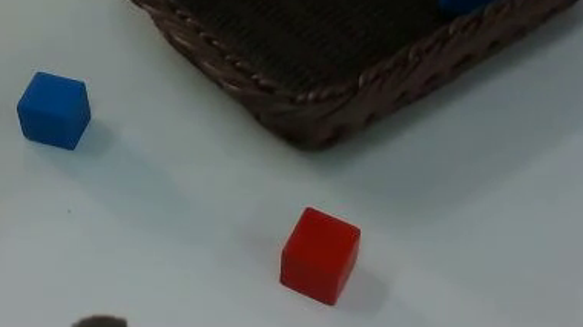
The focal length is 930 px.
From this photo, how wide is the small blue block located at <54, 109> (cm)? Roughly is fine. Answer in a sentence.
It measures about 4 cm.
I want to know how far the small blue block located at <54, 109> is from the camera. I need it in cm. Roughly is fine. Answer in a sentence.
The small blue block located at <54, 109> sits about 49 cm away.
